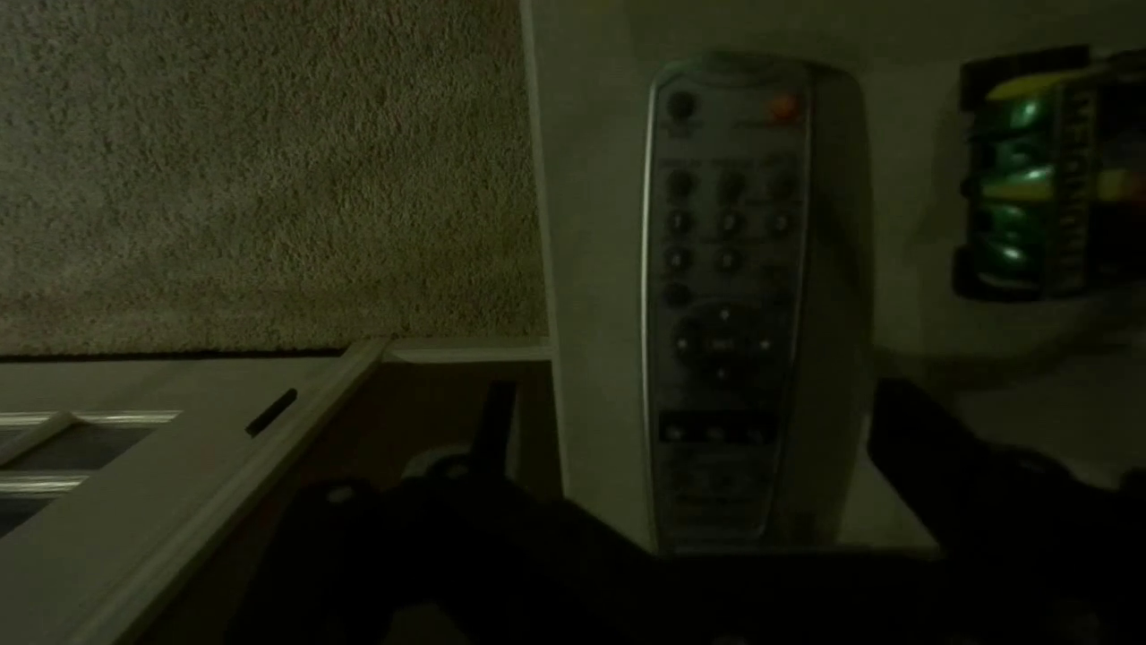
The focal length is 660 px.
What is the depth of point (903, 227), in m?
0.20
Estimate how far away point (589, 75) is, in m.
0.19
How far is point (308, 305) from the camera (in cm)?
97.7
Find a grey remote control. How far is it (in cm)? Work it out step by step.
Location: (730, 101)
Opposite edges: (643, 301), (799, 308)
Apparent span = √((799 - 643)² + (308 - 301)²) = 156 px
Physical span ≈ 4.5 cm
Depth = focal length × physical span / apparent span = 660 × 4.5 / 156 = 19.0 cm
